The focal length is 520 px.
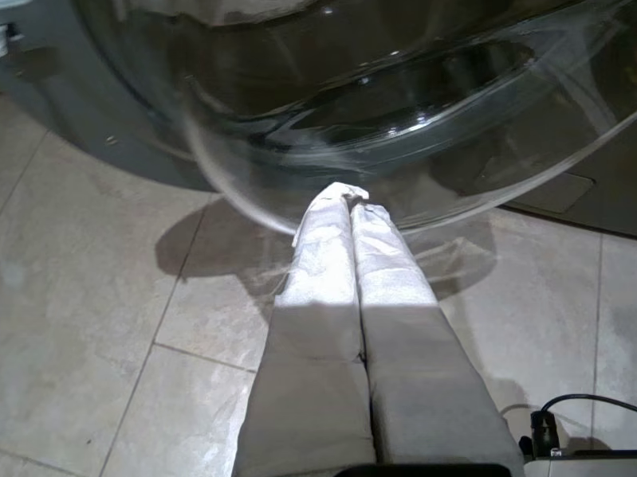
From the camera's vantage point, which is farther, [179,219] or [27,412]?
[179,219]

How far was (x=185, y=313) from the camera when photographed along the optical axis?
855 mm

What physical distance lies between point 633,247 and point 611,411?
0.292 metres

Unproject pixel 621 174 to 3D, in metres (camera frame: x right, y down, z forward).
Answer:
(0.451, -0.096, 0.792)

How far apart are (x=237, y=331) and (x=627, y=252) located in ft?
2.237

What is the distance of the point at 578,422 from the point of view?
80.1 cm

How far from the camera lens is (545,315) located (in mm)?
867

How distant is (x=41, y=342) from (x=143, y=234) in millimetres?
241

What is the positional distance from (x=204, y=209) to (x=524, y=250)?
0.568 metres

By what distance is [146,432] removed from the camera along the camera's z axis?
77.2 cm

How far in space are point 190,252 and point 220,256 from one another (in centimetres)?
5.4

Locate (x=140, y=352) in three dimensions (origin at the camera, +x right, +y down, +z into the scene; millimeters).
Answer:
(-288, 182, 824)

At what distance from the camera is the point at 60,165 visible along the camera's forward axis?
970mm

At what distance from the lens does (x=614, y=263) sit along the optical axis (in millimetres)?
908

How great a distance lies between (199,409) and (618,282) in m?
0.722

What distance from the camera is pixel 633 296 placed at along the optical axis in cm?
88.6

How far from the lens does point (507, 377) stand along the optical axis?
0.823 meters

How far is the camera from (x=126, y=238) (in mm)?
909

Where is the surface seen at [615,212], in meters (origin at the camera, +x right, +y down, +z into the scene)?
(0.495, -0.044, 0.886)
